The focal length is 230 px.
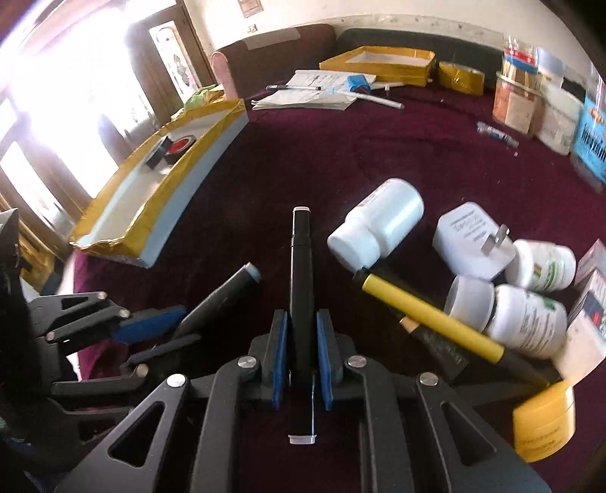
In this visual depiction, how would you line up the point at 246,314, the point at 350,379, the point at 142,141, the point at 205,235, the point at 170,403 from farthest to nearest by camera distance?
the point at 142,141 > the point at 205,235 > the point at 246,314 > the point at 350,379 > the point at 170,403

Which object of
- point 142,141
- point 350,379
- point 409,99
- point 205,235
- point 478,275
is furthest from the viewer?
point 142,141

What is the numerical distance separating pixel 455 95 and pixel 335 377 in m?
0.479

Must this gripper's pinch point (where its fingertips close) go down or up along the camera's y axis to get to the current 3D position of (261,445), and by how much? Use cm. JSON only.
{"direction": "down", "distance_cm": 6.7}

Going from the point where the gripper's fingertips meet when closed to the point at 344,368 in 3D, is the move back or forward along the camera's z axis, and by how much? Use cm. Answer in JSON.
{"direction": "back", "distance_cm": 5.3}

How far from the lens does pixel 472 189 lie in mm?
160

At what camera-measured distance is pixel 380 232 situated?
0.392 ft

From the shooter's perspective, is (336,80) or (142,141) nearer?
(336,80)

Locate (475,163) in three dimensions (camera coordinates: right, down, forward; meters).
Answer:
(0.178, -0.094, 0.177)

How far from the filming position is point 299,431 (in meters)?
0.082

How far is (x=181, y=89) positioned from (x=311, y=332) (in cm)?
349.6

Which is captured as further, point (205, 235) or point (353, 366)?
point (205, 235)

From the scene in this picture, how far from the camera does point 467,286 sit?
0.093 meters

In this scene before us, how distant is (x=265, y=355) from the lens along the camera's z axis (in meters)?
0.082

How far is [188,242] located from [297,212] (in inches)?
4.30

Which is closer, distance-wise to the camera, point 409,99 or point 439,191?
point 439,191

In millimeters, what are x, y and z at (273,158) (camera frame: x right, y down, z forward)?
(-33, -108, 243)

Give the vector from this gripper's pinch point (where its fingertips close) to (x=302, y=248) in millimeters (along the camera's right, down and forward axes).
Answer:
(-1, -40, 11)

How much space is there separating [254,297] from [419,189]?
156 millimetres

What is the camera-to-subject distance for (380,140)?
0.734 feet

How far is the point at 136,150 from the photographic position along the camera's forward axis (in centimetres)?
30.1

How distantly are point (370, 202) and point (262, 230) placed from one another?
89mm

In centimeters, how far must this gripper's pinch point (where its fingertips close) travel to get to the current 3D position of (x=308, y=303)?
1.6

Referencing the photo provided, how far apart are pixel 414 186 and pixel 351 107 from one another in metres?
0.198

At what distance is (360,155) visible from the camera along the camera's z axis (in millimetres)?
213

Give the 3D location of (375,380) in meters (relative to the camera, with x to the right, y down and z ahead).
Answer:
(0.024, 0.042, 0.067)

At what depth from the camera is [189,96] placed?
2362 millimetres
